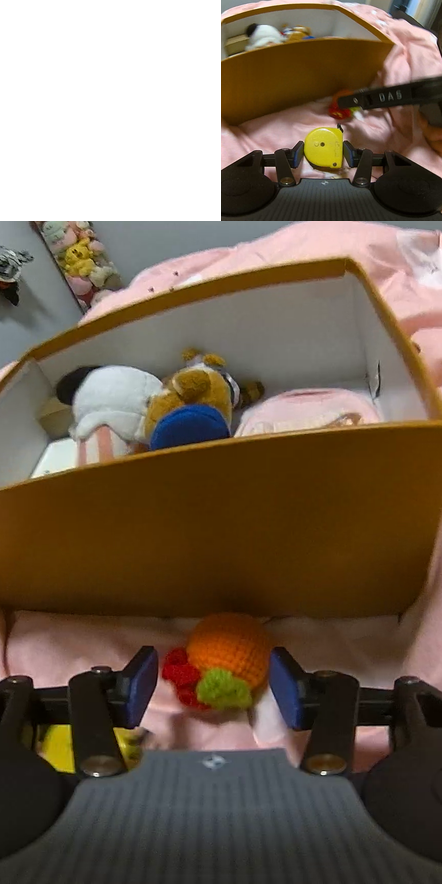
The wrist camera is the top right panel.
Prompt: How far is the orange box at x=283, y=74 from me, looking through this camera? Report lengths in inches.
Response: 5.6 in.

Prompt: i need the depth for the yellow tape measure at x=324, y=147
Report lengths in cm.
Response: Close to 14.2 cm.

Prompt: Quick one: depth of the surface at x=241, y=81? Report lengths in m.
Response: Around 0.114 m.

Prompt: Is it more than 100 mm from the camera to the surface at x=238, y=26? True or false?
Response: true

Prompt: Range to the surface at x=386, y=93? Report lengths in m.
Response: Looks like 0.107 m.

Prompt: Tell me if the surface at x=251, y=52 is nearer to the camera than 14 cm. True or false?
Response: true

